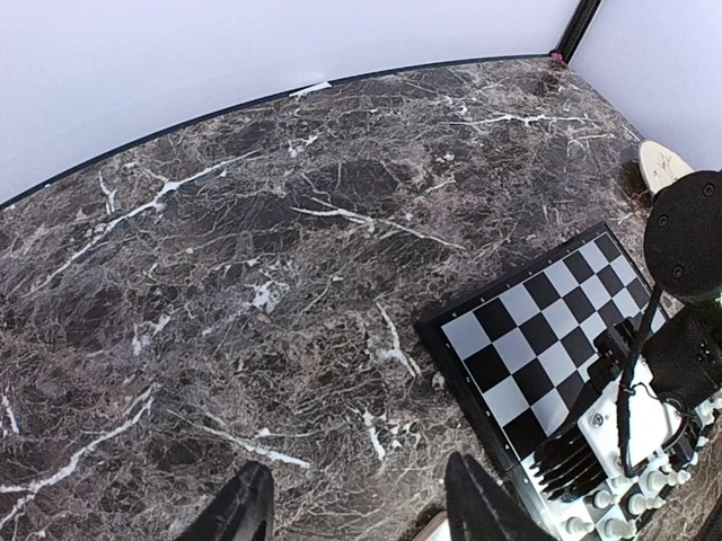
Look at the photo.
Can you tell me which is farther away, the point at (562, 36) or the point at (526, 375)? the point at (562, 36)
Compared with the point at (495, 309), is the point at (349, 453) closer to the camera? yep
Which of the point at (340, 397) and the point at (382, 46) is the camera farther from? the point at (382, 46)
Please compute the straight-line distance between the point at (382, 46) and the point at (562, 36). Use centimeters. about 47.5 cm
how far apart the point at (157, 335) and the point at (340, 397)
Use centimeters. about 15.8 cm
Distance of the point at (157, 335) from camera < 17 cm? nope
